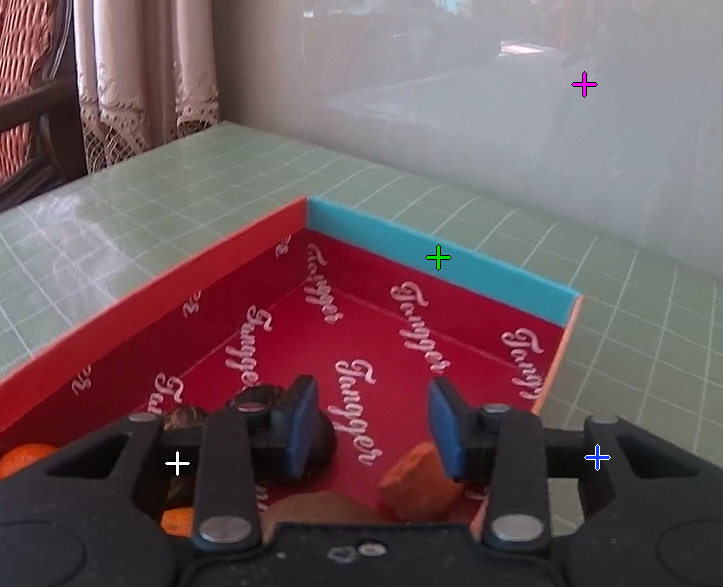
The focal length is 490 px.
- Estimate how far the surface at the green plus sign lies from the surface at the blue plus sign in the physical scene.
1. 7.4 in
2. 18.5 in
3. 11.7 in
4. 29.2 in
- 1. 7.4 in
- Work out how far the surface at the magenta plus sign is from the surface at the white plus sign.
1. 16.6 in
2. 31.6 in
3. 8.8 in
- 1. 16.6 in
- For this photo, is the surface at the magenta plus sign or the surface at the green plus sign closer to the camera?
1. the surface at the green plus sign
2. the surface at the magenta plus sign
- 1. the surface at the green plus sign
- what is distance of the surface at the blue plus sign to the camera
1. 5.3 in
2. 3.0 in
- 2. 3.0 in
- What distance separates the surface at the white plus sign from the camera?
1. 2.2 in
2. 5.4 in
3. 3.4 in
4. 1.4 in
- 3. 3.4 in
